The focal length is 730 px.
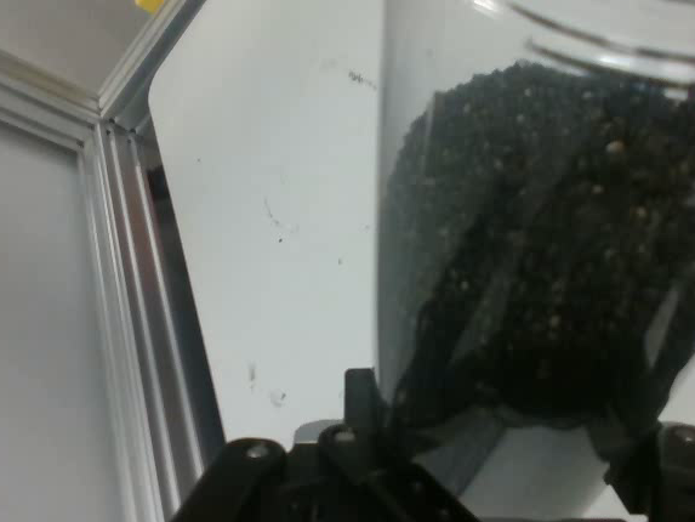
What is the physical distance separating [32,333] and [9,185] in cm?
20.0

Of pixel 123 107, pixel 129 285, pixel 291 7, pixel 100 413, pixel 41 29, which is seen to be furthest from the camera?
pixel 41 29

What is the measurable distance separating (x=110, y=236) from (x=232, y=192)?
0.899 ft

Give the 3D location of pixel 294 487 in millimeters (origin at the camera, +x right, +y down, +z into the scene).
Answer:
(-9, 39, 127)

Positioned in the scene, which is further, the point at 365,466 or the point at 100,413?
the point at 100,413

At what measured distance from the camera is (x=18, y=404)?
624 millimetres

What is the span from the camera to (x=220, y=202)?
0.592 m

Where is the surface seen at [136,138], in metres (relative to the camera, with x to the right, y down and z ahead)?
(-0.265, -0.154, 0.934)

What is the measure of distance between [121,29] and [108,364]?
2.289ft

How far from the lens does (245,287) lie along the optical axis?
53.4 centimetres

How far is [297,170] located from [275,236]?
0.050 m

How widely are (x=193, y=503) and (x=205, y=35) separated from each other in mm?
637

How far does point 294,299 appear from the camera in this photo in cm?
48.9

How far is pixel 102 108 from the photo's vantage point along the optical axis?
910mm

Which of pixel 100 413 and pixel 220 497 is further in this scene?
pixel 100 413

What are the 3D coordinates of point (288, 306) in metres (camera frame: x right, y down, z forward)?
(-0.040, 0.031, 0.493)

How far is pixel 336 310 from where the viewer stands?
456 mm

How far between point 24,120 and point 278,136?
451 millimetres

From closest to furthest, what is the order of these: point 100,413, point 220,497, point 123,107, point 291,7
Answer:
point 220,497, point 291,7, point 100,413, point 123,107

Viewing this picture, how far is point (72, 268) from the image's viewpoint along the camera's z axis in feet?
2.551

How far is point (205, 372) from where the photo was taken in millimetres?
740

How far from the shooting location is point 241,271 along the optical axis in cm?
54.2

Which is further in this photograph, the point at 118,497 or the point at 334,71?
the point at 118,497
